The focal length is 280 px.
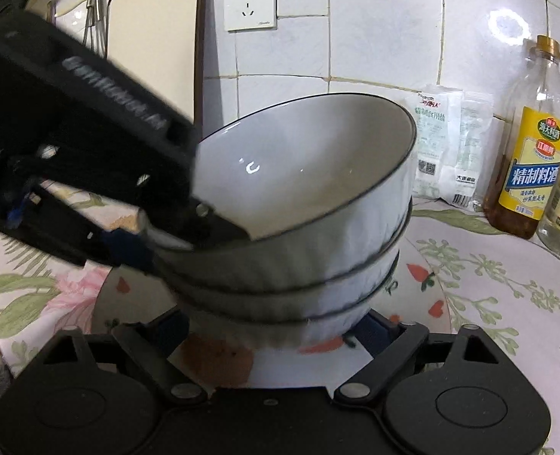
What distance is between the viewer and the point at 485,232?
0.284 m

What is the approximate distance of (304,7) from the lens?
315mm

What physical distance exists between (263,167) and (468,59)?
326mm

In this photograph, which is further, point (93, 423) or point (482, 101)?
point (482, 101)

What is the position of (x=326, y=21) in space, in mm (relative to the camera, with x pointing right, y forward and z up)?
(66, 317, 288)

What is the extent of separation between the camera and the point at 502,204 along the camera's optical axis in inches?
10.99

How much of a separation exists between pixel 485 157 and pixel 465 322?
0.238 m

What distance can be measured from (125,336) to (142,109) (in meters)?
0.069

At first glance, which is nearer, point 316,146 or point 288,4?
point 316,146

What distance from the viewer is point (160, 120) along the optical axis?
7.0 cm

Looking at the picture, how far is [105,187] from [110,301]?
9.8 cm

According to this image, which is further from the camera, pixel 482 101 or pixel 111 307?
pixel 482 101

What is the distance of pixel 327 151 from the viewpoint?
0.142m

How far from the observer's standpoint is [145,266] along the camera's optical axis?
5.58 inches

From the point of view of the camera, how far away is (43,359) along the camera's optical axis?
2.14 inches

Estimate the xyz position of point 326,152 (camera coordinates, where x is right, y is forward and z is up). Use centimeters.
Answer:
(2.4, 14.3, 3.9)

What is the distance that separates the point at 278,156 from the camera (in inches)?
6.51

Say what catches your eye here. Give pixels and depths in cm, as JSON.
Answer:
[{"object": "white bag", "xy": [446, 147], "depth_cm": 29.8}, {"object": "wall socket", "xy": [250, 4], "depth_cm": 33.5}]
